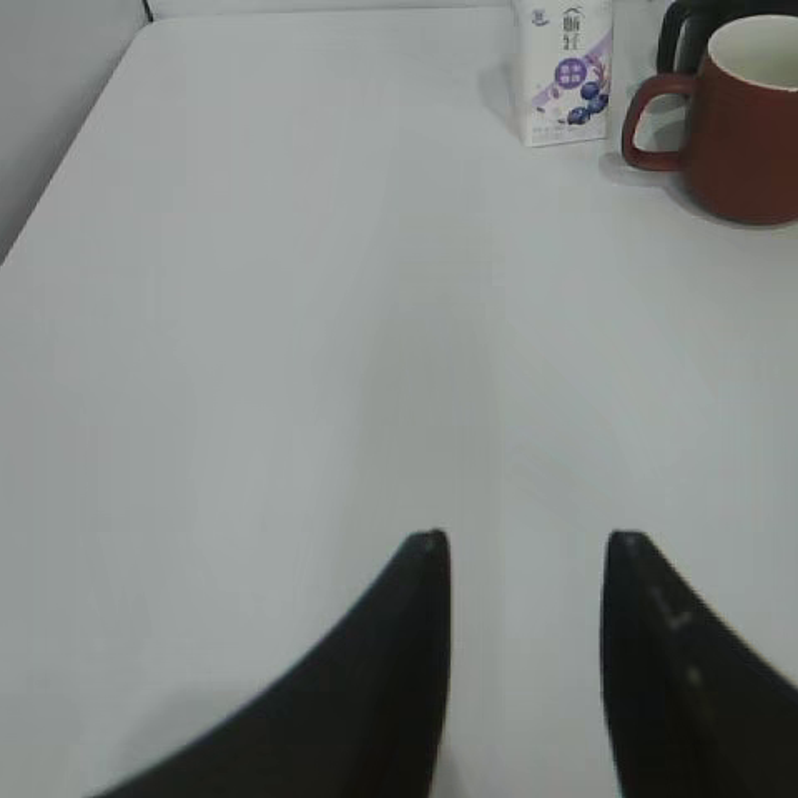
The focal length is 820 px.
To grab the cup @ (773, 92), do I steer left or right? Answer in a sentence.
To line up with the cup @ (773, 92), the gripper must shift right.
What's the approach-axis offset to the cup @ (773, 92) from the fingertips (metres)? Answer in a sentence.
The approach-axis offset between the TCP and the cup @ (773, 92) is 0.312 metres.
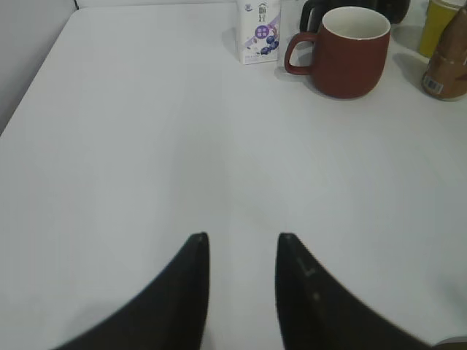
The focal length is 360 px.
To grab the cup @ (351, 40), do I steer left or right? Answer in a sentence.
To line up with the cup @ (351, 40), the gripper must shift right.
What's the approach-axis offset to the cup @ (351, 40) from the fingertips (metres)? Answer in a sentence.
The approach-axis offset between the TCP and the cup @ (351, 40) is 0.312 metres.
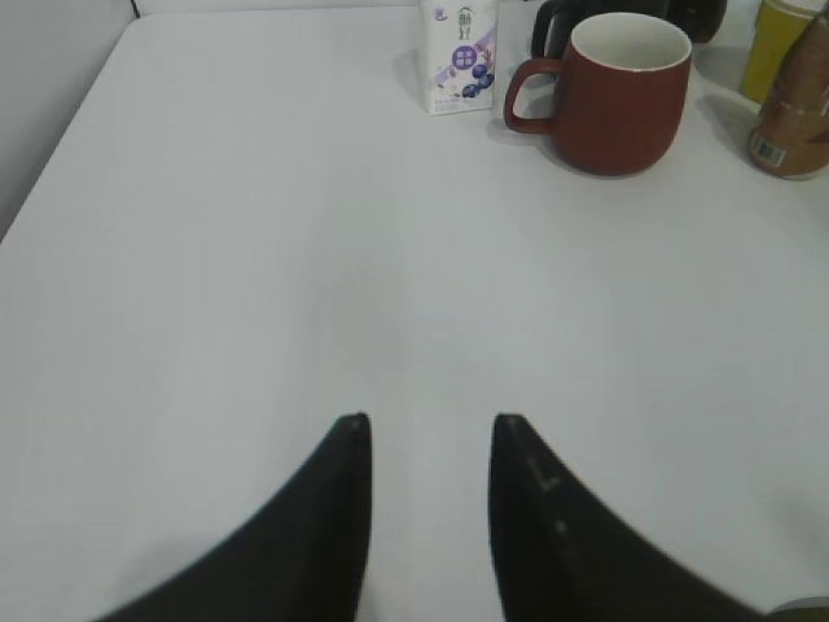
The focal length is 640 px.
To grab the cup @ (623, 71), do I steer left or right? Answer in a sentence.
To line up with the cup @ (623, 71), the gripper must shift right.
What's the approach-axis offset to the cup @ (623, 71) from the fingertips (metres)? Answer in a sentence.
The approach-axis offset between the TCP and the cup @ (623, 71) is 0.314 metres.
